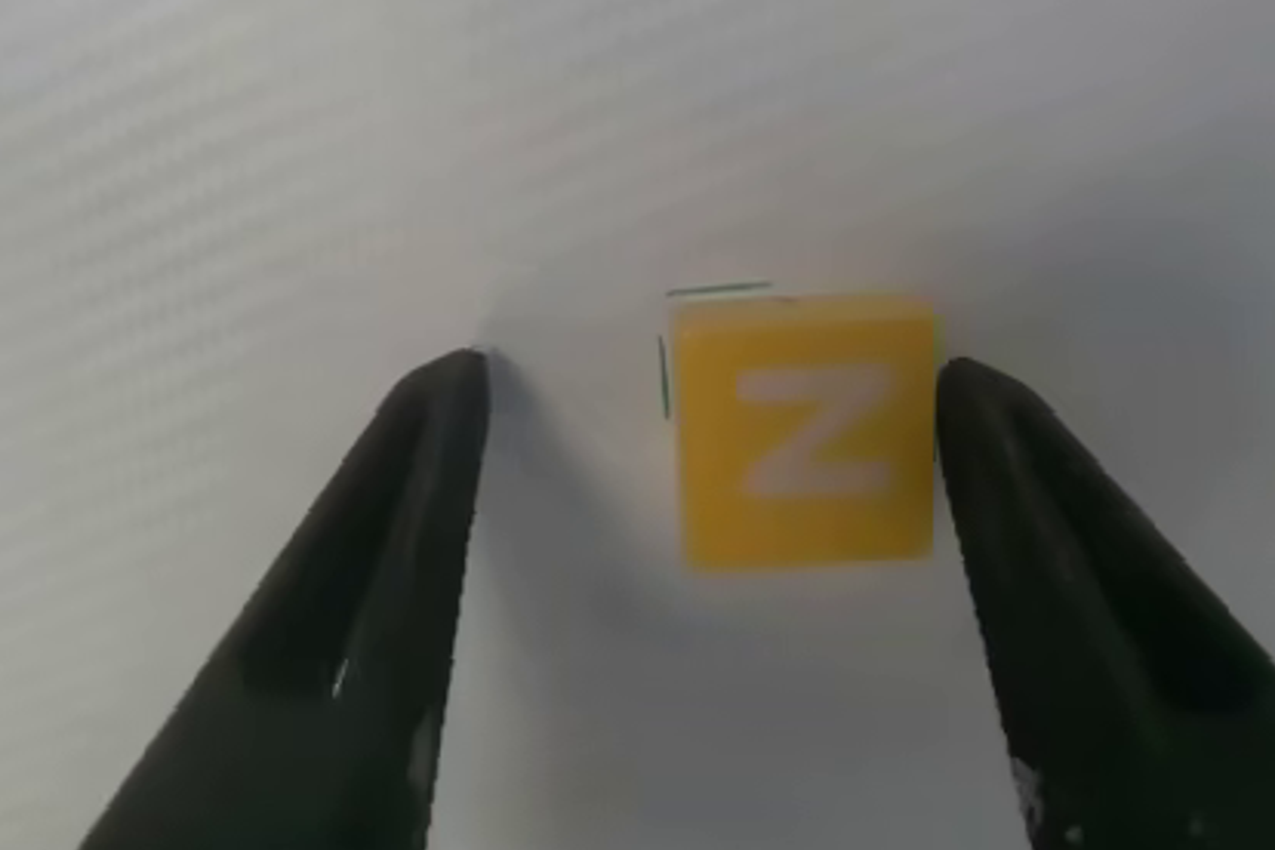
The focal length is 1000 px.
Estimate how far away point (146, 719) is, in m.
0.142
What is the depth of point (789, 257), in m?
0.123
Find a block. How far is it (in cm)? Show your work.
Pixel: (805, 374)
Endpoints: (802, 295), (816, 563)
Span in pixels = sqrt((816 - 802)^2 + (563 - 295)^2) = 268 px
Physical span: about 3.1 cm
Distance = focal length * physical span / span in pixels = 1000 * 3.1 / 268 = 11.6 cm
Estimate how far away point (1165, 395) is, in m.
0.128
